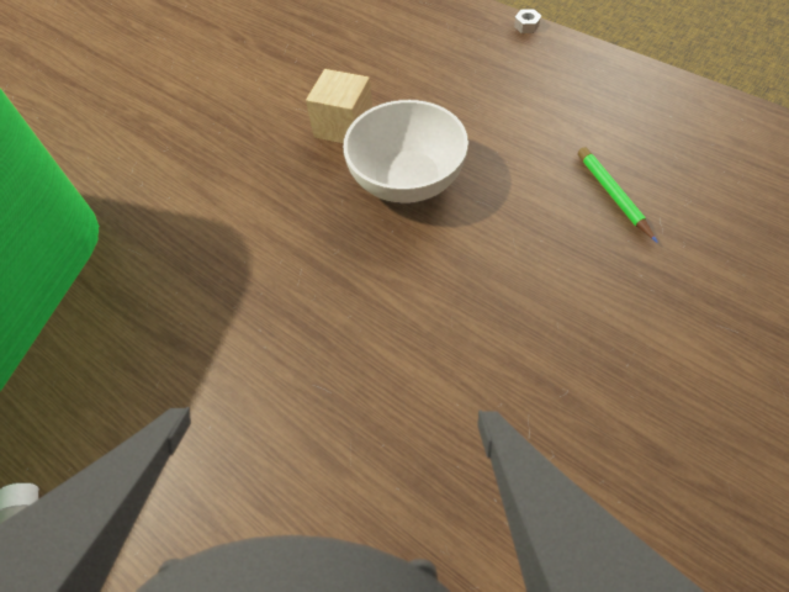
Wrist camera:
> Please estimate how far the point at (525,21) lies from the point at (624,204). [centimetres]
21.4 cm.
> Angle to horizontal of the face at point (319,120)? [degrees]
90 degrees.
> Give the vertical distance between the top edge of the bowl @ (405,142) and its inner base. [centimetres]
3.2 cm.
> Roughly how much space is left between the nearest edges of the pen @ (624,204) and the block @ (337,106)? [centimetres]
16.4 cm.
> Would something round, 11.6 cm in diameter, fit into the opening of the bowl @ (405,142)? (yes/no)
No.
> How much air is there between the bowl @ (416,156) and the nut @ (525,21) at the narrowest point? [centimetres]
15.5 cm.
